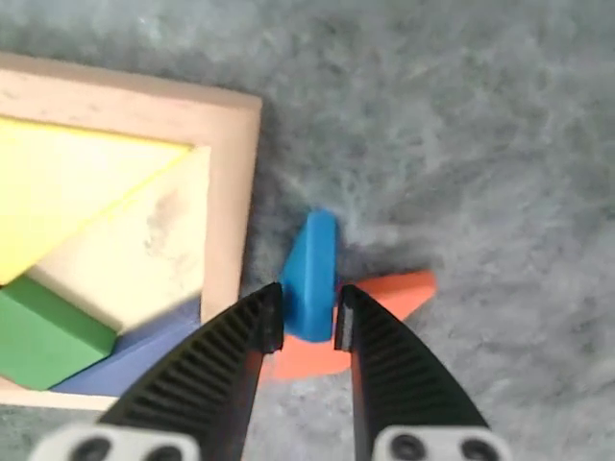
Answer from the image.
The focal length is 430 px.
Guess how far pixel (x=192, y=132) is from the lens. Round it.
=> 9 centimeters.
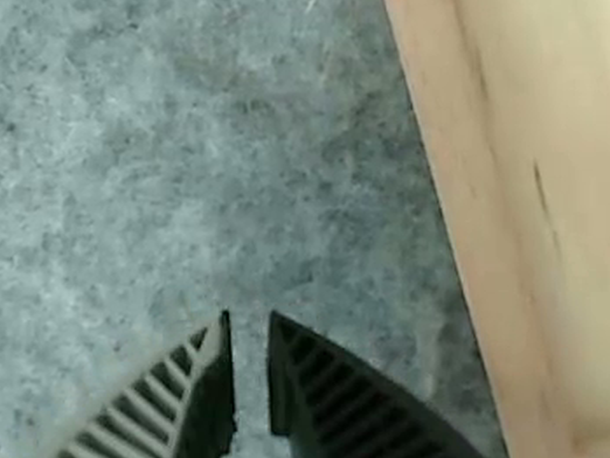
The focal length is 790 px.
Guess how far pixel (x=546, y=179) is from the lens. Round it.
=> 13 centimeters.
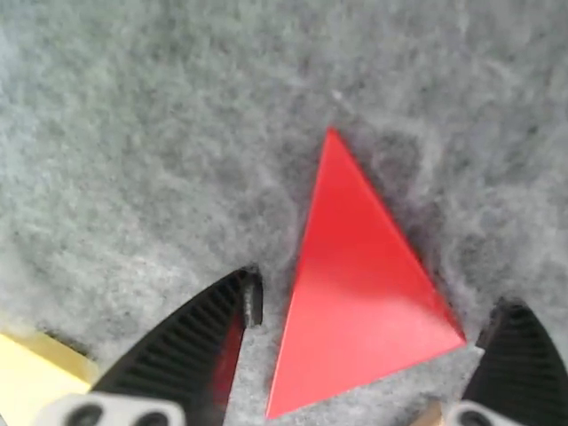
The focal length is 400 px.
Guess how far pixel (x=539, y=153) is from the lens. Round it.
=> 9 centimeters.
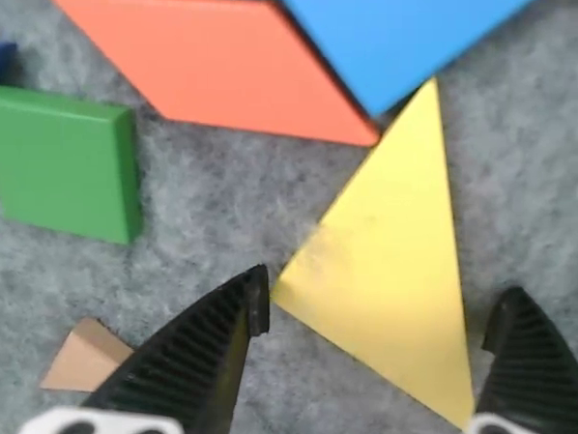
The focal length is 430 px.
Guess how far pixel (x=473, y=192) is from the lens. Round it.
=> 10 centimeters.
